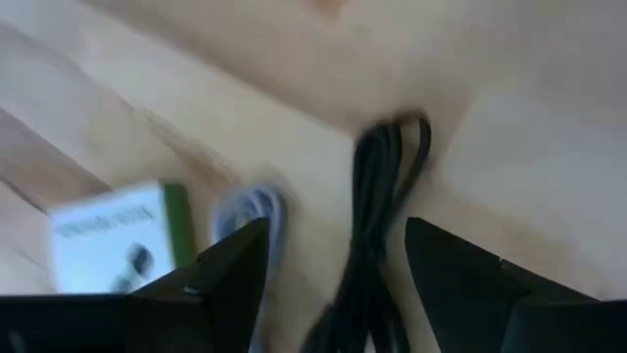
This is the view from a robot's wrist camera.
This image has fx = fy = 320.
Q1. More than 8 cm between the camera and the spot at column 291, row 38?
A1. yes

Q2. I need to know which of the spot at column 512, row 26 and the spot at column 207, row 83 is farther from the camera. Tell me briefly.
A2. The spot at column 207, row 83 is further.

Q3. In this picture, how far from the camera is the spot at column 346, row 62 (cm)? Tell me briefly.
A3. Roughly 13.3 cm from the viewpoint.

Q4. How far do you reckon the spot at column 560, row 260 is from the spot at column 207, row 83 (cm)? Tell me briefly.
A4. The distance is about 16.5 cm.

Q5. Find how much deeper the spot at column 104, row 63 is than the spot at column 551, row 213 in this image. Answer in cm. Tell me briefly.
A5. Around 7.3 cm deeper.

Q6. I'd like the distance from the camera to the spot at column 560, row 260. Answer in cm. Tell me briefly.
A6. 10.8 cm.

Q7. In three-dimensional space, how far apart are the spot at column 512, row 26 and the spot at column 291, row 38 (cm)? Tell me briefly.
A7. Roughly 8.7 cm in a straight line.

